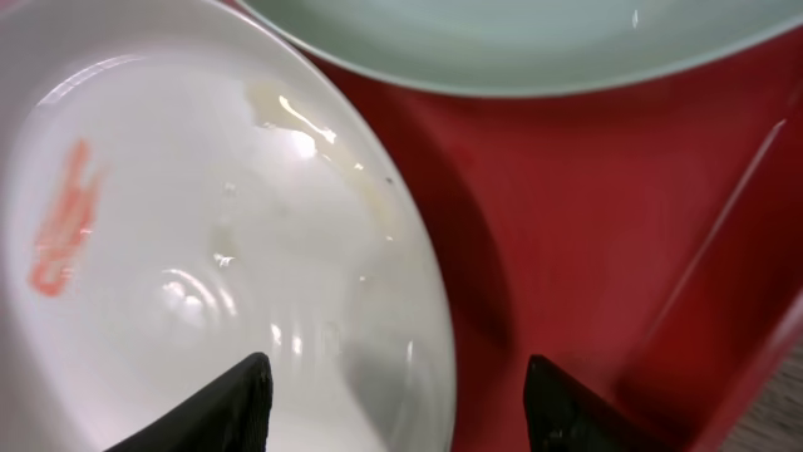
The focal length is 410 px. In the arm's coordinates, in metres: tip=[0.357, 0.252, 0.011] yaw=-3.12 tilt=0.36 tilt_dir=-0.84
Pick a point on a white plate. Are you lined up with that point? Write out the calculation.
White plate: at (235, 246)
Going straight down, the gripper lands at: (409, 349)
Error right in the image ≈ -0.052 m
Error up in the image ≈ 0.024 m
Image right, in the arm's axes = (cos(yaw), sin(yaw)) = (cos(-3.12), sin(-3.12)) = (-1.000, -0.022)
Image up, in the arm's axes = (-sin(yaw), cos(yaw)) = (0.022, -1.000)
Move = error right × image right + error up × image up = -0.052 × (-1.000, -0.022) + 0.024 × (0.022, -1.000) = (0.053, -0.023) m
Target = tip + move = (0.357, 0.252) + (0.053, -0.023) = (0.410, 0.229) m
Distance to move = √(0.053² + (-0.023)²) = 0.058 m
Lined up (within 0.02 m)? 0.058 ≥ 0.02, so no
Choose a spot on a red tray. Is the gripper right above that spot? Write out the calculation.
Red tray: at (609, 200)
Going straight down, the gripper lands at: (409, 349)
Error right in the image ≈ 0.046 m
Error up in the image ≈ 0.040 m
Image right, in the arm's axes = (cos(yaw), sin(yaw)) = (cos(-3.12), sin(-3.12)) = (-1.000, -0.022)
Image up, in the arm's axes = (-sin(yaw), cos(yaw)) = (0.022, -1.000)
Move = error right × image right + error up × image up = 0.046 × (-1.000, -0.022) + 0.040 × (0.022, -1.000) = (-0.045, -0.041) m
Target = tip + move = (0.357, 0.252) + (-0.045, -0.041) = (0.312, 0.211) m
Distance to move = √((-0.045)² + (-0.041)²) = 0.061 m
Lined up (within 0.02 m)? 0.061 ≥ 0.02, so no
